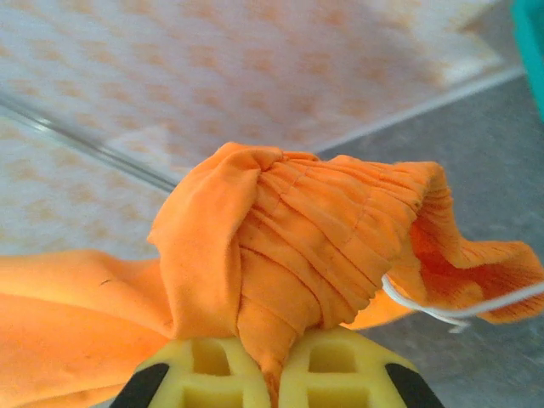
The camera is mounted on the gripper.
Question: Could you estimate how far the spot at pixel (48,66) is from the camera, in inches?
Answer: 24.0 in or so.

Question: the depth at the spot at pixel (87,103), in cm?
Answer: The camera is 69.2 cm from the spot at pixel (87,103).

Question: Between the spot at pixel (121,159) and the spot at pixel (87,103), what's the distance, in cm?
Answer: roughly 19.4 cm

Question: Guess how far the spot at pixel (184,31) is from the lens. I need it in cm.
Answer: Looks like 51.6 cm.

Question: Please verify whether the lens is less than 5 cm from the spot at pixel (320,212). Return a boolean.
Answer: False

